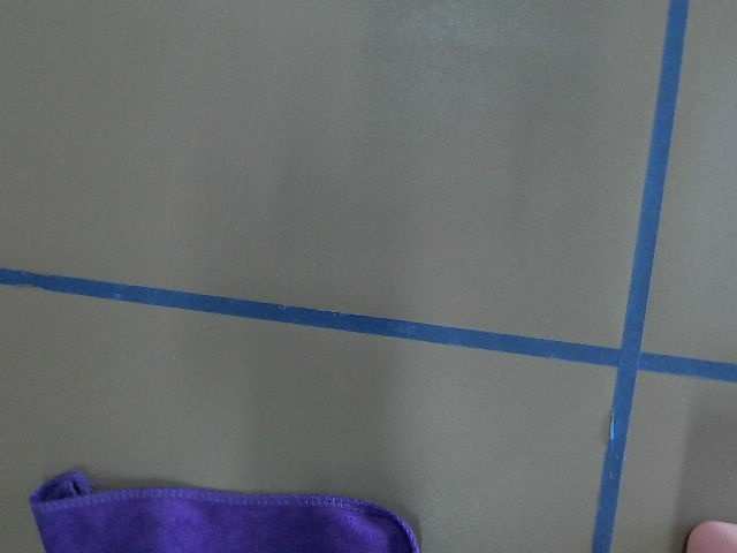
Question: Compute the depth of point (574, 225) in camera coordinates. Answer in inches.
Answer: It's roughly 11.4 inches from the lens.

Question: Please give distance of point (542, 46) from point (574, 225). Answer in inches.
Answer: It's about 3.9 inches.

Question: Checking: how far is point (433, 311) from point (352, 413)? Answer in inches.
Answer: Approximately 2.9 inches.

Question: Quick one: depth of point (542, 46)? Answer in inches.
Answer: Close to 11.3 inches.

Question: If I'm looking through this camera, how far away is point (352, 413)? Answer in inches.
Answer: I'd say 11.9 inches.

Question: Give me the depth of point (656, 218). Answer in inches.
Answer: I'd estimate 11.2 inches.

Question: How far away does point (494, 214) sit from the point where this was shot? Answer in inches.
Answer: Close to 11.5 inches.

